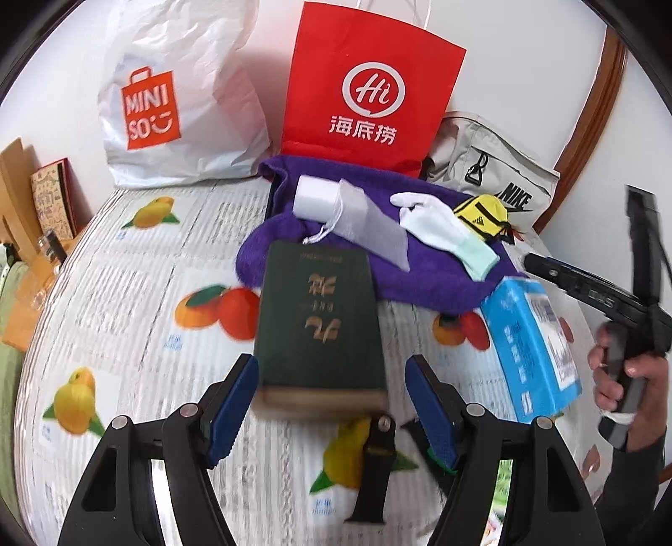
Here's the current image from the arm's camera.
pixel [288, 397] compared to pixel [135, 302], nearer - Pixel [288, 397].
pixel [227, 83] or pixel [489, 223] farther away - Pixel [489, 223].
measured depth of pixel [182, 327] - 19.2 centimetres.
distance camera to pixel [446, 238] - 30.4 centimetres.
